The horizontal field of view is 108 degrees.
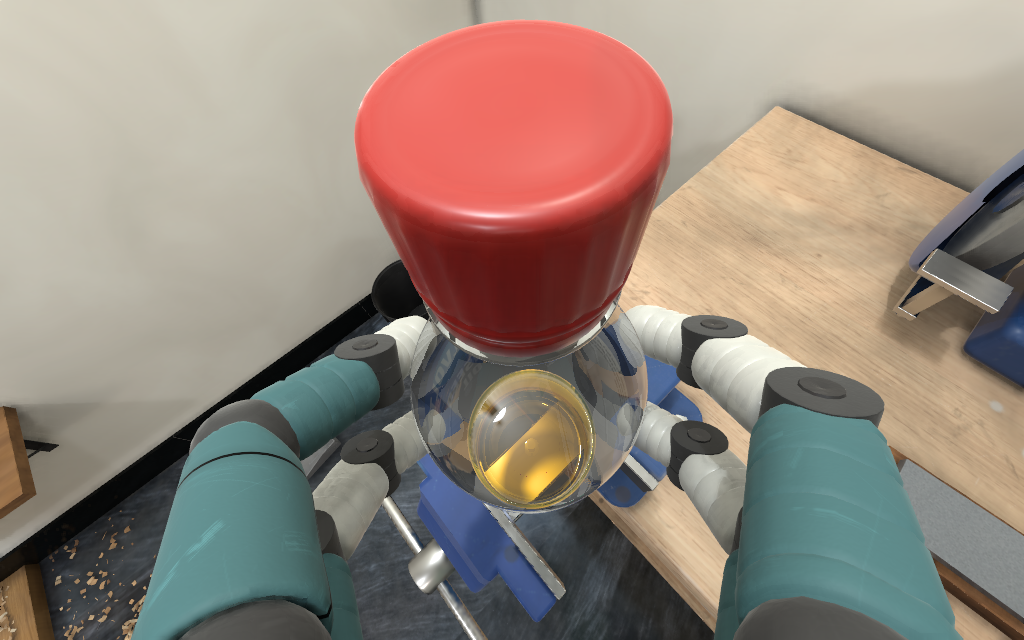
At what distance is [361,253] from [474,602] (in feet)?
3.610

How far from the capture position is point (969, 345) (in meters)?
0.388

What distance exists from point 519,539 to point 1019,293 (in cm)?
55.4

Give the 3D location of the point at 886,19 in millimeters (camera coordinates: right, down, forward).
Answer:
(461, -370, 464)

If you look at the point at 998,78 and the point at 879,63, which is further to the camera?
the point at 879,63

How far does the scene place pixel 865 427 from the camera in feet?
0.201

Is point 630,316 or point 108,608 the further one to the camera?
point 108,608

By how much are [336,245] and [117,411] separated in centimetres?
73.0

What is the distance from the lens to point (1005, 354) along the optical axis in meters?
0.366

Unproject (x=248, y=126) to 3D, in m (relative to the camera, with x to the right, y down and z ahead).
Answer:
(-0.566, -0.415, 0.810)

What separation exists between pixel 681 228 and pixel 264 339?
125.7 cm

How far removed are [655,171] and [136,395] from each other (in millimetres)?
1463

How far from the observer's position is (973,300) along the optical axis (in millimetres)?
320

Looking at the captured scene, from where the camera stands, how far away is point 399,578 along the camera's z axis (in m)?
1.083

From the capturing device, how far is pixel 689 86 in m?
0.694

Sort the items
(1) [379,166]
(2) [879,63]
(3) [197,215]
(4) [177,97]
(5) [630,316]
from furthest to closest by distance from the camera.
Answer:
(3) [197,215], (4) [177,97], (2) [879,63], (5) [630,316], (1) [379,166]

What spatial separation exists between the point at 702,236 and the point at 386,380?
494mm

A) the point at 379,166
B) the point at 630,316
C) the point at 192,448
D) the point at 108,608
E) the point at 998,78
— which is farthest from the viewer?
the point at 108,608

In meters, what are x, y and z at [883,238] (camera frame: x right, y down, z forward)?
(0.463, -0.102, 0.470)

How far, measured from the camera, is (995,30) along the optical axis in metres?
0.410

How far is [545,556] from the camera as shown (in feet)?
3.559

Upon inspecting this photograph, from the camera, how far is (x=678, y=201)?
518 millimetres
